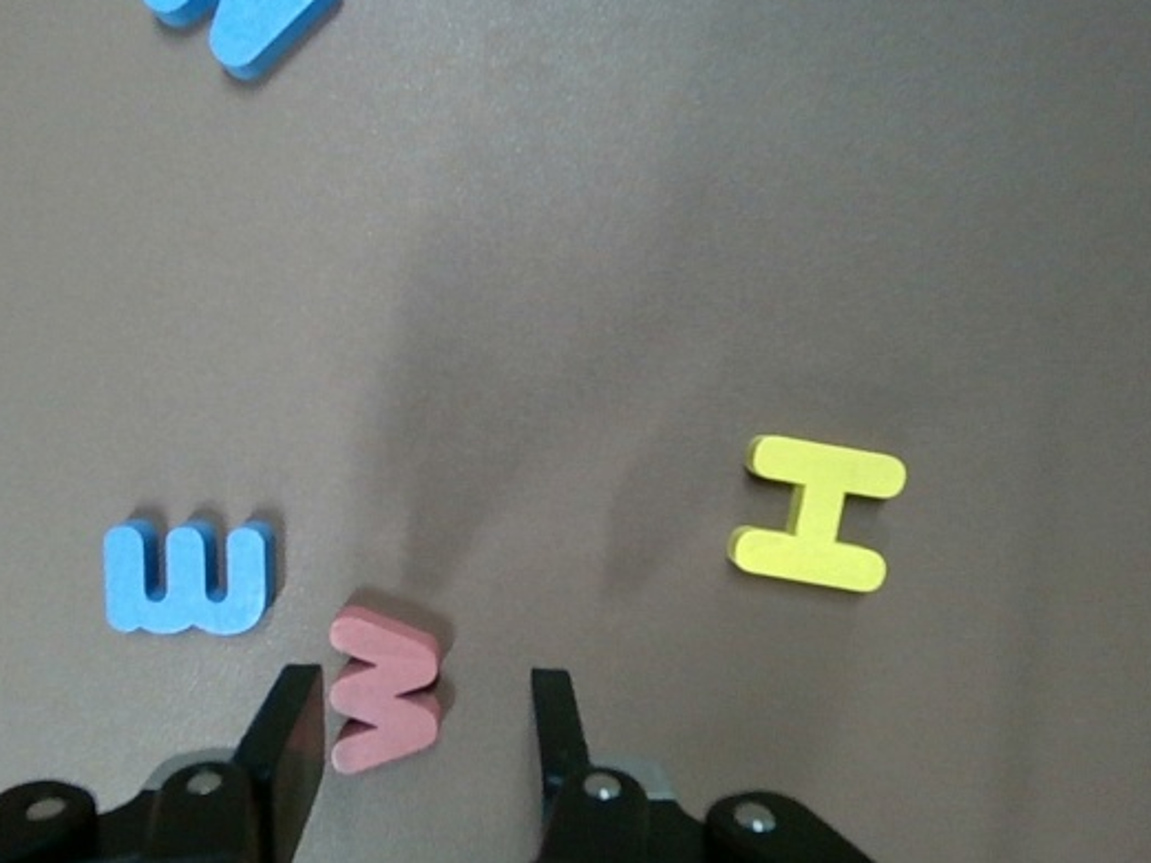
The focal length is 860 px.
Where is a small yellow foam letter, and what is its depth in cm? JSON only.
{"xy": [807, 552], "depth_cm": 18.0}
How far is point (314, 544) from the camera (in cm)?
19.4
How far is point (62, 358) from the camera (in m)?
0.194
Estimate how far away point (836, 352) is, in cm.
18.4
